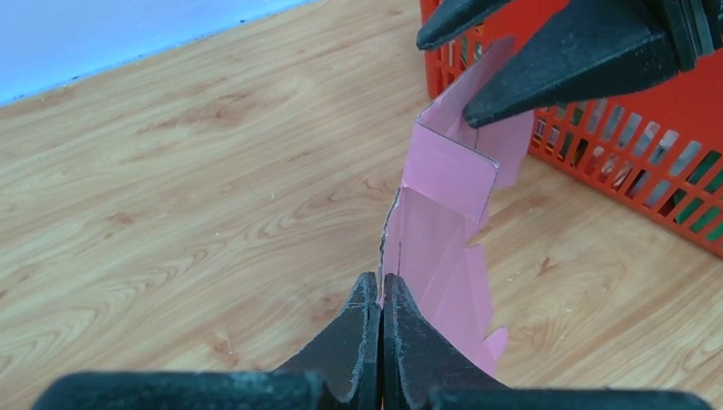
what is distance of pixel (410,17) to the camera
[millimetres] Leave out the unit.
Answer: 664
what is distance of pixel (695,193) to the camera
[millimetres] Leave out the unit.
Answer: 377
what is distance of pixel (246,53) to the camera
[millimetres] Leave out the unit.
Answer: 626
